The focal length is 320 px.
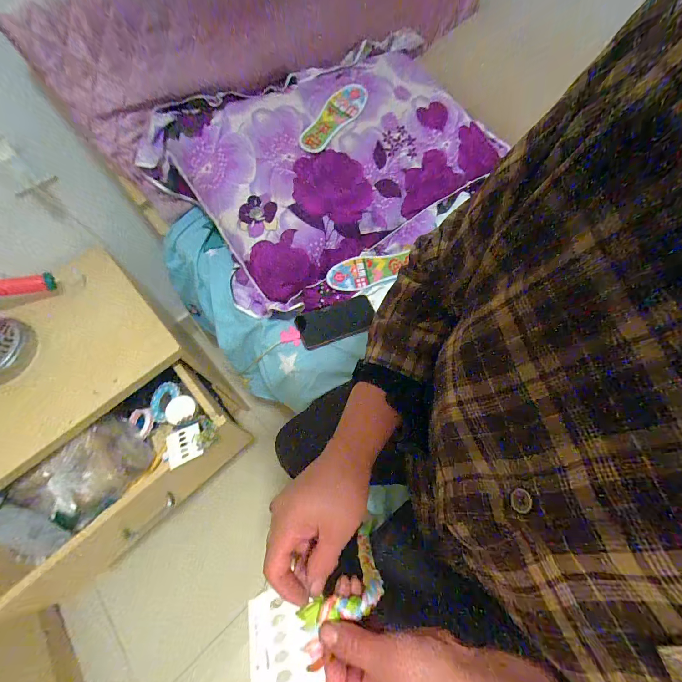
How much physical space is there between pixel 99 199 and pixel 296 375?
54.9cm

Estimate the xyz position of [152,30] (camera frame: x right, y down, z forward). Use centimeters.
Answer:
(-32.2, -52.9, 54.5)

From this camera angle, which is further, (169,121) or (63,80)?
(169,121)

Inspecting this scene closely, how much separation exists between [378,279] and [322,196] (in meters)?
0.199

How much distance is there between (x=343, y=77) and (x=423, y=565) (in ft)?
3.151

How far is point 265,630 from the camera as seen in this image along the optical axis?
25.8cm

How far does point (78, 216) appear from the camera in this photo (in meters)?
0.662

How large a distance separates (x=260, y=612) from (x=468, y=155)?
0.917m

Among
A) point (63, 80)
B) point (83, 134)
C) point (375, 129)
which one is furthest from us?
point (375, 129)

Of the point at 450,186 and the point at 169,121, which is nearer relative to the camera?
the point at 169,121

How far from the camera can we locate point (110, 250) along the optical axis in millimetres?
722

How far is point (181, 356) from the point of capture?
66.9 centimetres

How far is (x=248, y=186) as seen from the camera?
23.94 inches

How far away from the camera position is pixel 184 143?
62.1 cm

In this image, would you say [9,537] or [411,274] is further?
[9,537]

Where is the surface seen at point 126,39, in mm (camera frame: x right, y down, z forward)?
(-352, -495, 525)

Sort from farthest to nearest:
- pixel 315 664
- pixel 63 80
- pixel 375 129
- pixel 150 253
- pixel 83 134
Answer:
pixel 150 253 > pixel 375 129 > pixel 83 134 > pixel 63 80 > pixel 315 664

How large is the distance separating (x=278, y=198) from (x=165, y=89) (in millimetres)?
293

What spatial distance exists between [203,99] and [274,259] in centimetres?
36.1

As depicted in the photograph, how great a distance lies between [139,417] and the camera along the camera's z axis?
2.338ft

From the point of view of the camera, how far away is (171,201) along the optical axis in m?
0.698

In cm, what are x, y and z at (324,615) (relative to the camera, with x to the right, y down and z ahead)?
(-1.3, 21.3, 24.8)

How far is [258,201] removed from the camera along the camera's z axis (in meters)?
0.618
